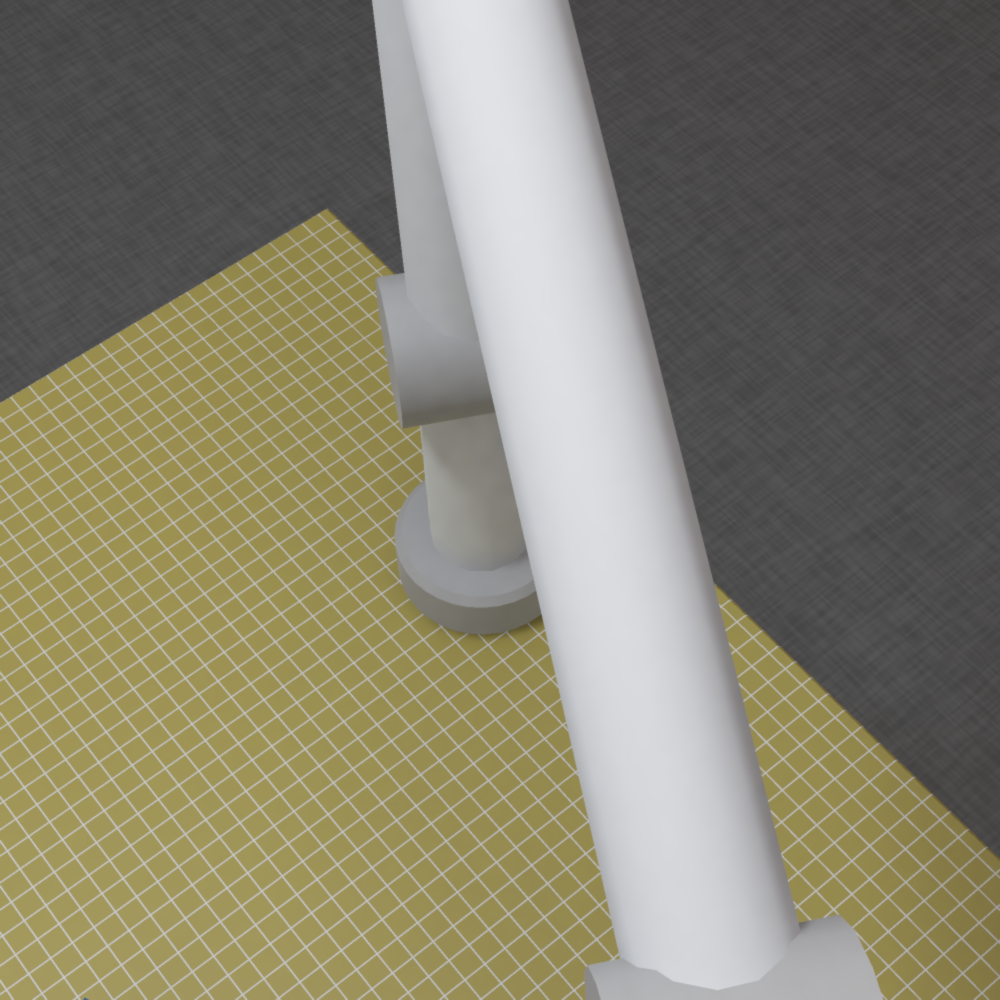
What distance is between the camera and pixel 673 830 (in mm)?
524

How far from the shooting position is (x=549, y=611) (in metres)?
0.56

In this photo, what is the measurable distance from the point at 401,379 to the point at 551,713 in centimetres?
22.3

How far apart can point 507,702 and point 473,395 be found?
0.20m

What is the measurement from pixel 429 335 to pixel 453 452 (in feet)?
0.27

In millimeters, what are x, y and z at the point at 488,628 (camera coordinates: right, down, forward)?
(-6, 66, 964)

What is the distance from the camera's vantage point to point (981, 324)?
6.808ft

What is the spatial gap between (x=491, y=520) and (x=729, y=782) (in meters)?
0.40

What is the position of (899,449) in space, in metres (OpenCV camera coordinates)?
(0.421, -0.053, 1.984)

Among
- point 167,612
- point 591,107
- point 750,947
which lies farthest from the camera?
point 167,612

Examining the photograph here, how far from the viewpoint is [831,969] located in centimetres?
51.5

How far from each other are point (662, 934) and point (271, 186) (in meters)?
1.79

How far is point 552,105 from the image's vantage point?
57.4 centimetres

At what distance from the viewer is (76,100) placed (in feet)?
7.55

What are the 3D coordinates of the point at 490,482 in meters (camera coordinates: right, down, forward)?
(-0.004, -0.008, 0.888)

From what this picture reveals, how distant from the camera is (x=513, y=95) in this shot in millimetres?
573

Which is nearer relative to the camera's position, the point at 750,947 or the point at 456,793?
the point at 750,947

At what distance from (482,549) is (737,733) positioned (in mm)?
408

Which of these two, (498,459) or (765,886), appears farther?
(498,459)

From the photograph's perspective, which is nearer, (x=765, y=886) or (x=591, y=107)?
(x=765, y=886)

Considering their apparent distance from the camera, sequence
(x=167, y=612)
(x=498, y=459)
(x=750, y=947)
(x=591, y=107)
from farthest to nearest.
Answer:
(x=167, y=612)
(x=498, y=459)
(x=591, y=107)
(x=750, y=947)

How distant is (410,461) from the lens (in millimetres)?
1035

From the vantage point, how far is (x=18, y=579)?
1.00 meters
